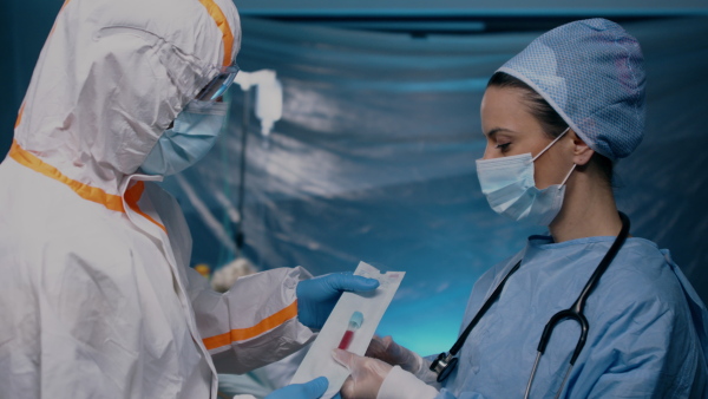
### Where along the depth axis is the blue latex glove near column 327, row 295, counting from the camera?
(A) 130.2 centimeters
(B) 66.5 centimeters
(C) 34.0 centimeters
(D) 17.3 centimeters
A

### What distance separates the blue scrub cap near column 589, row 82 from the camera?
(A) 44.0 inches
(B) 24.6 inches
A

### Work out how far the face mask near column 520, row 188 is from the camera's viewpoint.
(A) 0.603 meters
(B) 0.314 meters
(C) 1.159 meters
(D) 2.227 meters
C

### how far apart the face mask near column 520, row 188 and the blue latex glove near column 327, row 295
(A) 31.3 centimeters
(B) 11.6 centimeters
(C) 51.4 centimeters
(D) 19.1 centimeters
A

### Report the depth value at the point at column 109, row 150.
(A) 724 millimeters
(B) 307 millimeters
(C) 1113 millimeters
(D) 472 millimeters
C

